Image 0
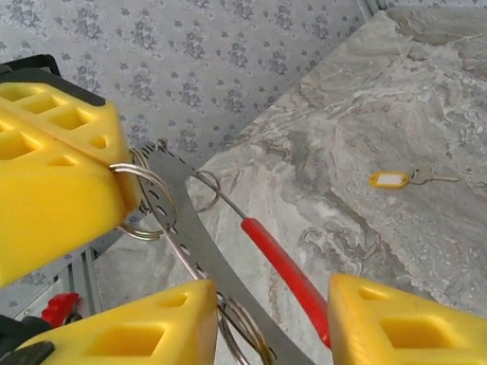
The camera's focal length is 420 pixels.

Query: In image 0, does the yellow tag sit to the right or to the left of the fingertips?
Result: right
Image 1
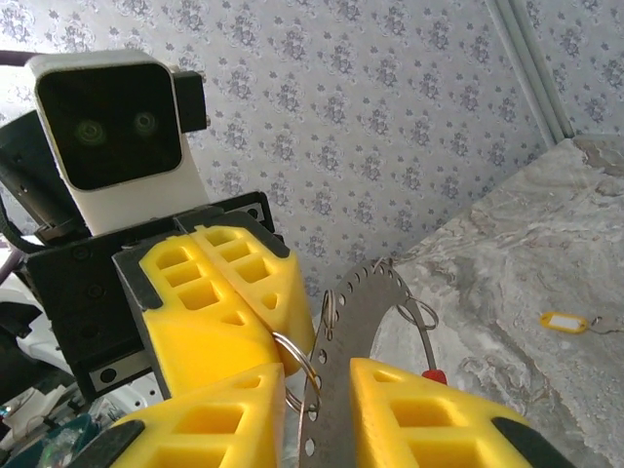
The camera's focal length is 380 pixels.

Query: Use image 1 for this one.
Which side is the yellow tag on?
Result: right
